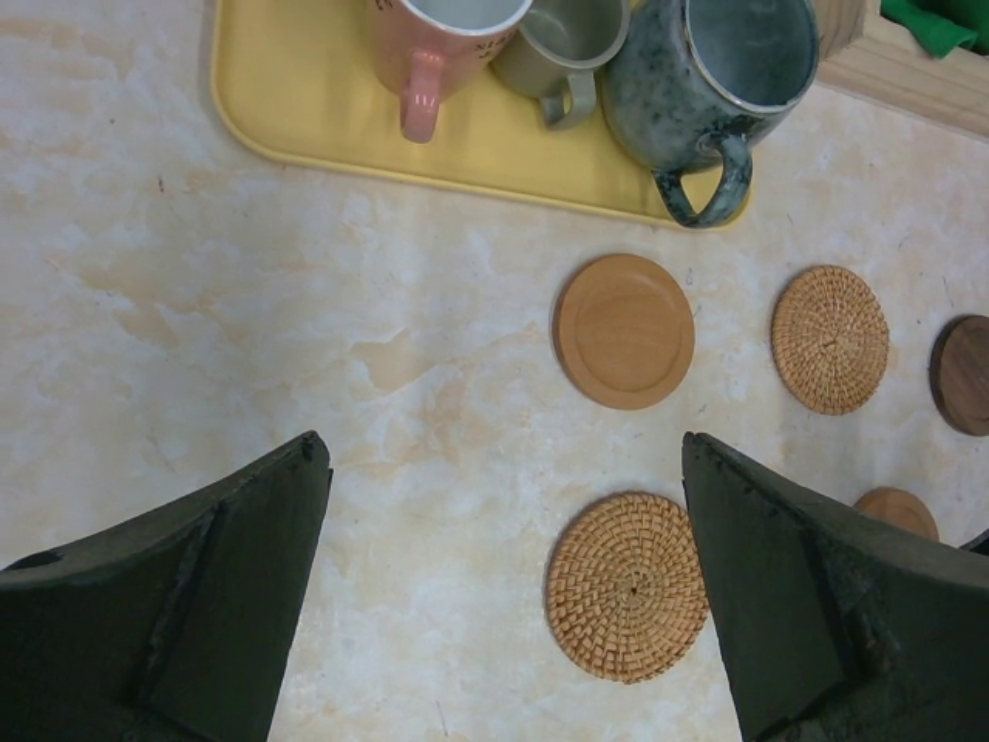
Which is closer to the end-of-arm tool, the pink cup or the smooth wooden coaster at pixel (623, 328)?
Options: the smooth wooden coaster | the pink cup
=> the pink cup
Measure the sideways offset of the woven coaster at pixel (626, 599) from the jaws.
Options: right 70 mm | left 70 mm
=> right 70 mm
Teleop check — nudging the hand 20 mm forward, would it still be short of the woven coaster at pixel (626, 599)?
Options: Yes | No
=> Yes
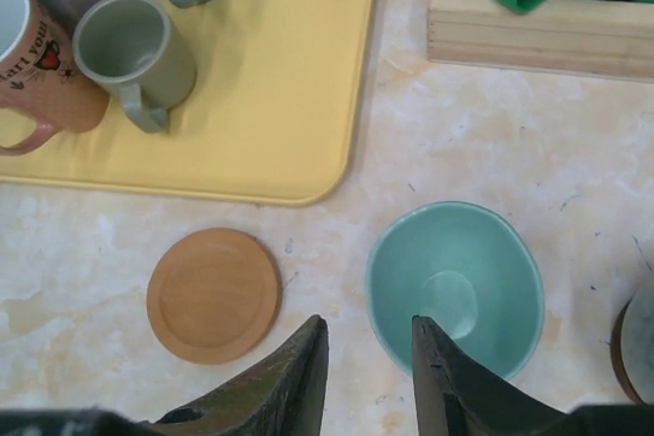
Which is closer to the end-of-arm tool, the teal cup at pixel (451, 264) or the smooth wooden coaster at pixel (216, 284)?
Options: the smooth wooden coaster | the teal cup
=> the teal cup
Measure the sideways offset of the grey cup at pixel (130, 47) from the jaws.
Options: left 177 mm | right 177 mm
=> left 177 mm
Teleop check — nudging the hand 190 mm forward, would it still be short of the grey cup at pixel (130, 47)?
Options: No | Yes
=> Yes
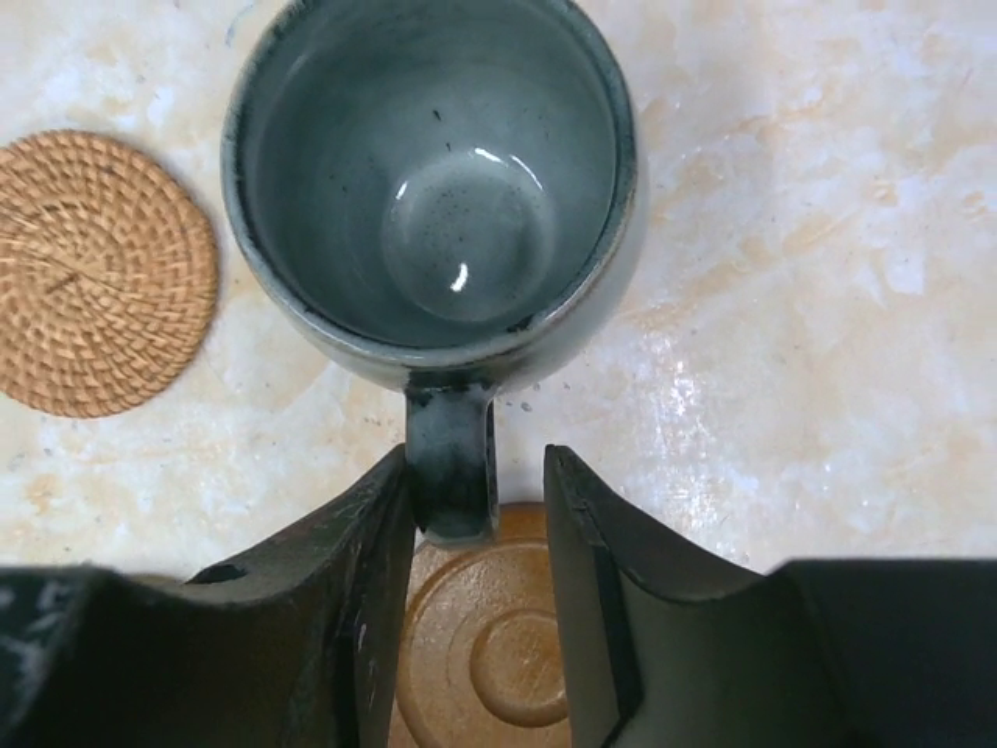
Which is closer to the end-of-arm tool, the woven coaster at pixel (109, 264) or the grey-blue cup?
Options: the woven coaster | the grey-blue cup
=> the grey-blue cup
